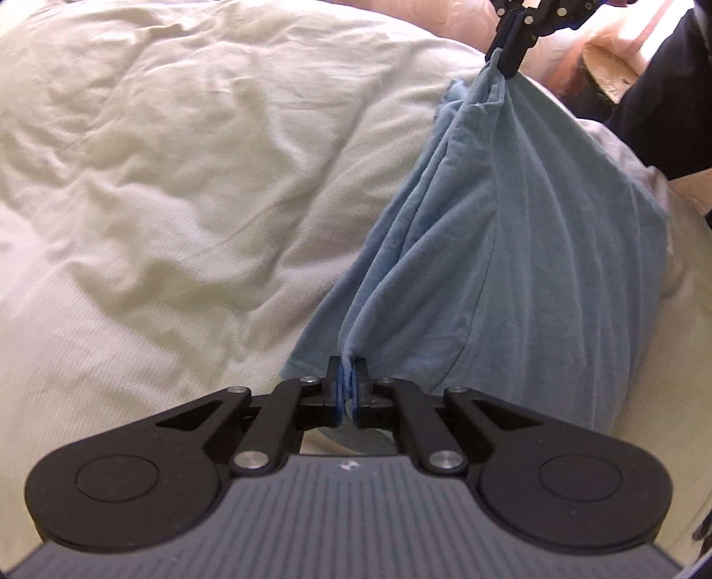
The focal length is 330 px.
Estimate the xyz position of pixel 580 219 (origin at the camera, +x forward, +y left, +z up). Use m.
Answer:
(0.184, -0.157, 0.046)

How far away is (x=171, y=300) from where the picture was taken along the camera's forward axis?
219mm

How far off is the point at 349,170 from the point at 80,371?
0.844ft

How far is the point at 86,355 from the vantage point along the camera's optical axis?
194 millimetres

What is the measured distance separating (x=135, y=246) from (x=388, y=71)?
255 mm

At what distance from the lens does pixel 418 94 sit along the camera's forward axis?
9.33 inches

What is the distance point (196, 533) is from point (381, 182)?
221 mm

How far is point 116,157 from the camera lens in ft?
0.803

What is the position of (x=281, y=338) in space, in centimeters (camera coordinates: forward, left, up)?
(21.4, 4.4, -3.4)

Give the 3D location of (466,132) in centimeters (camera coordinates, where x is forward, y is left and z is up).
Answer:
(18.0, -7.2, 9.4)

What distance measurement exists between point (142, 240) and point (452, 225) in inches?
8.77

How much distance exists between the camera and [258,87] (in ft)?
0.797

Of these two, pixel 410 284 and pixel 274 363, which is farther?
pixel 274 363

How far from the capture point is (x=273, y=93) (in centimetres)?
24.1

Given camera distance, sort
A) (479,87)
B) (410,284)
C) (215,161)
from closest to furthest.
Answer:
(410,284) → (479,87) → (215,161)

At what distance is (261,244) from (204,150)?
10.1 cm

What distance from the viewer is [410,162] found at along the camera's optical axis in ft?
0.732

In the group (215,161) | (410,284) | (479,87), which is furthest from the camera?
(215,161)

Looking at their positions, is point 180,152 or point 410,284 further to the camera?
point 180,152

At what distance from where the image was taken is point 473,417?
0.076 m

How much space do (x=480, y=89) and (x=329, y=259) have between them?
0.538 ft

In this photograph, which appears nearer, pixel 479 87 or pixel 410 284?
pixel 410 284

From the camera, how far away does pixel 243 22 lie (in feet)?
0.882
